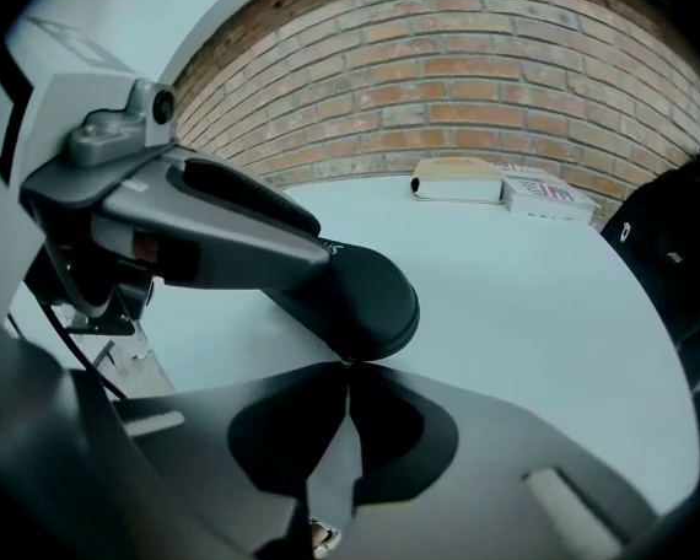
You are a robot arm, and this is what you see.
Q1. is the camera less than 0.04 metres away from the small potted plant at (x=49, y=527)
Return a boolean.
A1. Small potted plant not visible.

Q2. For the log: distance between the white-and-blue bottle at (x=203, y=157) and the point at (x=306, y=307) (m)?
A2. Not in frame.

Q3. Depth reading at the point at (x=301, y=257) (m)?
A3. 0.079

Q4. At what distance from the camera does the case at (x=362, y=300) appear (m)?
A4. 0.095

